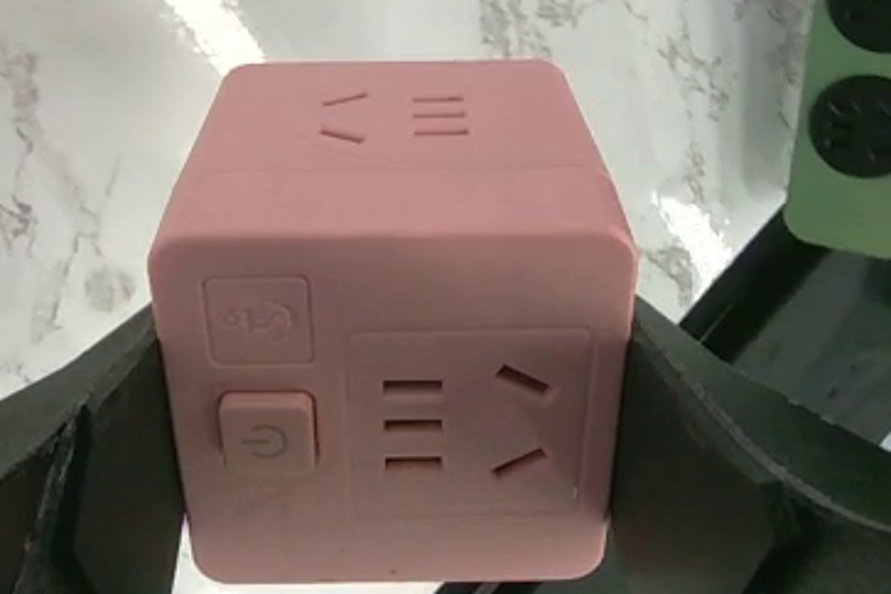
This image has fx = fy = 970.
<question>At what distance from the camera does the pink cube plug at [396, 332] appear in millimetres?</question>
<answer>117 millimeters.</answer>
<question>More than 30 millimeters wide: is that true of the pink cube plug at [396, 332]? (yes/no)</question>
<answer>Yes.</answer>
